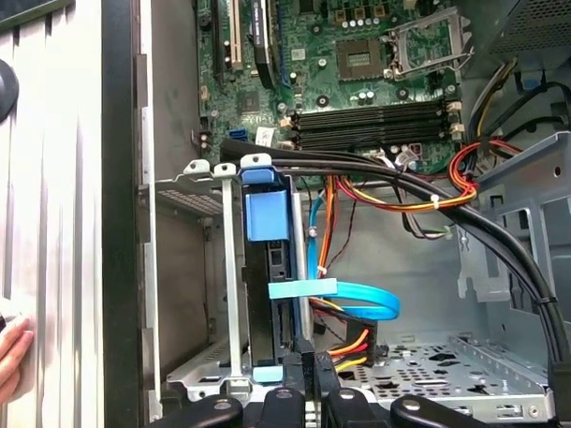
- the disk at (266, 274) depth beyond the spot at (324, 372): 0.07 meters.
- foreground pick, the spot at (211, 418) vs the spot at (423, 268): The spot at (211, 418).
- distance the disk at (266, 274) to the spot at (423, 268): 0.20 meters.
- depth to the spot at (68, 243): 0.38 meters.
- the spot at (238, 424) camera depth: 0.10 meters.
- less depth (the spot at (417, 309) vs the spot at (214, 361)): The spot at (214, 361).
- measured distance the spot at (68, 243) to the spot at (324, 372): 0.35 meters.
